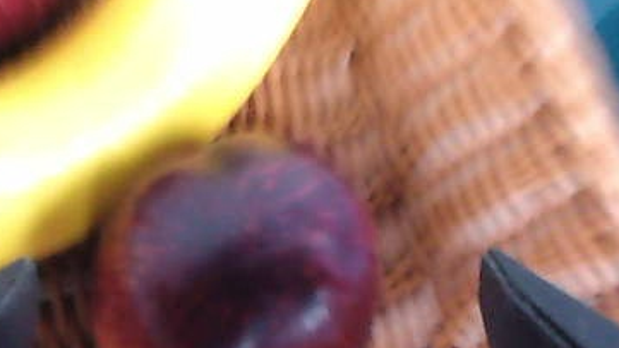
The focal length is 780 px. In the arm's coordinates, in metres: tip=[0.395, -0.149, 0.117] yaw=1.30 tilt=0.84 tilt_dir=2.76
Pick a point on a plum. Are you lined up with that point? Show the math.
Plum: pixel (234, 285)
Spot straight below the gripper: (254, 303)
Offset right in the image: about -0.004 m
Offset up in the image: about 0.003 m
Image right, in the arm's axes = (cos(yaw), sin(yaw)) = (cos(1.30), sin(1.30)) = (0.267, 0.964)
Image up, in the arm's axes = (-sin(yaw), cos(yaw)) = (-0.964, 0.267)
Move = offset right * image right + offset up * image up = -0.004 * (0.267, 0.964) + 0.003 * (-0.964, 0.267) = (-0.004, -0.003) m
Target = tip + move = (0.395, -0.149) + (-0.004, -0.003) = (0.391, -0.152) m
Distance to move = sqrt((-0.004)^2 + (-0.003)^2) = 0.005 m
Lined up (within 0.02 m)? 0.005 < 0.02, so yes
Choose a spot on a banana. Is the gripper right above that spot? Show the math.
Banana: pixel (163, 2)
Spot straight below the gripper: (254, 303)
Offset right in the image: about -0.020 m
Offset up in the image: about 0.072 m
Image right, in the arm's axes = (cos(yaw), sin(yaw)) = (cos(1.30), sin(1.30)) = (0.267, 0.964)
Image up, in the arm's axes = (-sin(yaw), cos(yaw)) = (-0.964, 0.267)
Move = offset right * image right + offset up * image up = -0.020 * (0.267, 0.964) + 0.072 * (-0.964, 0.267) = (-0.075, 0.000) m
Target = tip + move = (0.395, -0.149) + (-0.075, 0.000) = (0.320, -0.149) m
Distance to move = sqrt((-0.075)^2 + 0.000^2) = 0.075 m
Lined up (within 0.02 m)? 0.075 >= 0.02, so no
